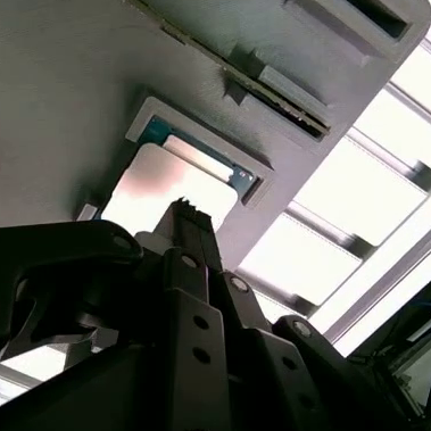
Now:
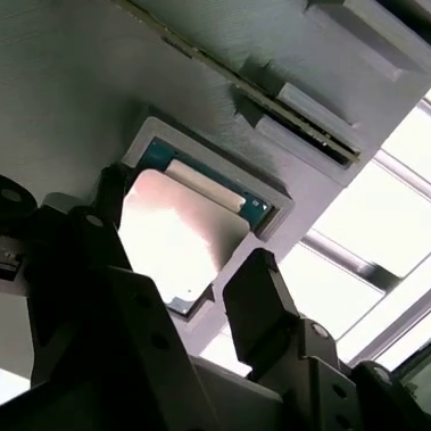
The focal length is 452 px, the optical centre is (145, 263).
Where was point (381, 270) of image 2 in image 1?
[360, 240]
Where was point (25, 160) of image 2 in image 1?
[39, 137]
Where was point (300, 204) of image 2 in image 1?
[282, 175]
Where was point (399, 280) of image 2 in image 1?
[374, 248]
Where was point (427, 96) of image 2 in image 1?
[392, 79]
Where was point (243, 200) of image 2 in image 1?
[231, 171]
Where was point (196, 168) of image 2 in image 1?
[189, 143]
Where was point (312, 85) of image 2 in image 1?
[291, 70]
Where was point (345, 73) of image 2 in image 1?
[319, 59]
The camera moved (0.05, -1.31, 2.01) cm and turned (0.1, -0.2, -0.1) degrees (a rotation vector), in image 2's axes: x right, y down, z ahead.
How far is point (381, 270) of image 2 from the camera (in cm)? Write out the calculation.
Match in image 1: (360, 240)
Lens distortion: small
Without the rotation = (360, 240) rotated by (-0.1, 0.2, 0.1) degrees = (362, 241)
Parallax in y = 241 - 270 = -29 px
Pixels from centre = 241 - 263 = -22 px
Depth = (focal length × move down - pixels from centre × move ahead) / parallax = (452 × (-1.31) - (-22) × 2.01) / (-29) = (-592.12 - (-44.22)) / (-29) = -547.9 / (-29) = 18.9 cm
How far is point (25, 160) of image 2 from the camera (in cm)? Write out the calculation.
Match in image 1: (39, 137)
Lens distortion: small
Without the rotation = (39, 137) rotated by (-0.1, 0.2, 0.1) degrees = (41, 138)
Parallax in y = 138 - 160 = -22 px
Pixels from centre = 138 - 263 = -125 px
Depth = (focal length × move down - pixels from centre × move ahead) / parallax = (452 × (-1.31) - (-125) × 2.01) / (-22) = (-592.12 - (-251.25)) / (-22) = -340.87 / (-22) = 15.5 cm
